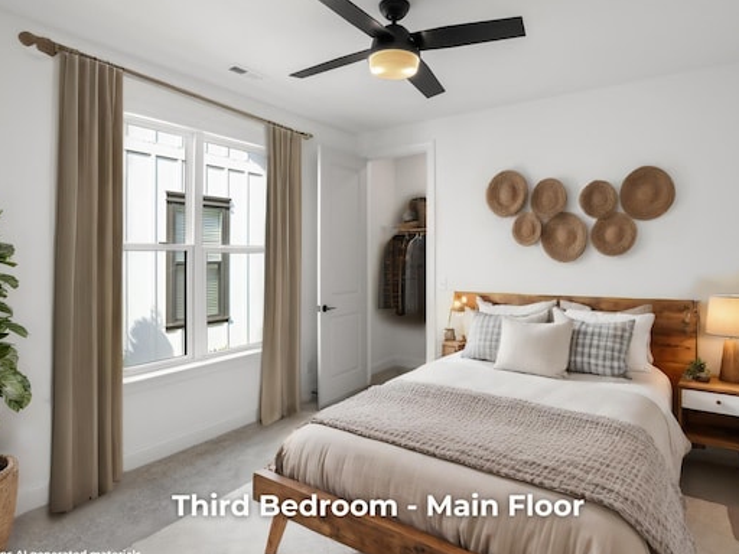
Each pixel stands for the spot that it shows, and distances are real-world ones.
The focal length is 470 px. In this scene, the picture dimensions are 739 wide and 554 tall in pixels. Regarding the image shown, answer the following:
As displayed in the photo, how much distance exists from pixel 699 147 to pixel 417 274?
280 cm

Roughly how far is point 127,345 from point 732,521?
144 inches

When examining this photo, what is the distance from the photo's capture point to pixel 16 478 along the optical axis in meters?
2.18

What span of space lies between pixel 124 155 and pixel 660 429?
352 centimetres

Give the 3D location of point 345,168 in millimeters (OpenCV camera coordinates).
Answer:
(-227, -1051, 4497)

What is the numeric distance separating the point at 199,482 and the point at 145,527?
1.56 ft

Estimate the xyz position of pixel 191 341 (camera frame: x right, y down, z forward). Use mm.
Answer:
(-1315, 472, 3505)

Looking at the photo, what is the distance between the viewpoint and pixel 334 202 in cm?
437

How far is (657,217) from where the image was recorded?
329 cm

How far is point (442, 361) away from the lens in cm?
334

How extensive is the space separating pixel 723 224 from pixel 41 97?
423 centimetres

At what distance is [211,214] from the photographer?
3629mm

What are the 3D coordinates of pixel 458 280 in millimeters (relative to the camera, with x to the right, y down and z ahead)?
(807, 31, 4241)

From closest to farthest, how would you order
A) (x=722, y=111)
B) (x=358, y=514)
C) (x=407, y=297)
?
(x=358, y=514)
(x=722, y=111)
(x=407, y=297)

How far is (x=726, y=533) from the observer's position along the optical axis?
91.1 inches

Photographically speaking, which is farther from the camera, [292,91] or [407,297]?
[407,297]

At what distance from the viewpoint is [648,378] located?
2.91 meters

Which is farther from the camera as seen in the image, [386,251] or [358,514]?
[386,251]

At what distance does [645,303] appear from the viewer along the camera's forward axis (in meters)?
3.33

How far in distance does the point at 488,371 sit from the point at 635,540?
1.57m

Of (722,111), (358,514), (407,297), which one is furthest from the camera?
(407,297)

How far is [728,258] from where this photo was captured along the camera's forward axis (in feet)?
10.1

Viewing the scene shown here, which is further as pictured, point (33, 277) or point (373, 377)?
point (373, 377)
